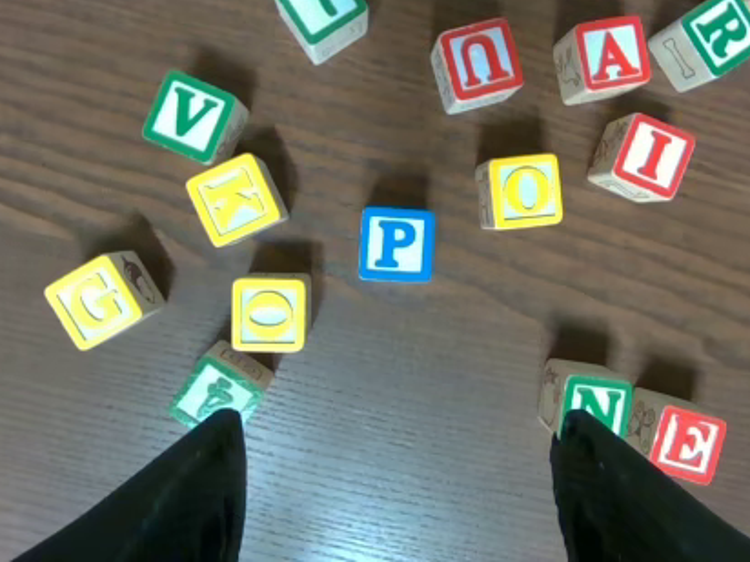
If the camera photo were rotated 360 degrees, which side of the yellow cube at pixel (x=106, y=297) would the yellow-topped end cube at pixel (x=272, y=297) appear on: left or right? right
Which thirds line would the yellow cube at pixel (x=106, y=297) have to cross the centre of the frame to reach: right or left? right
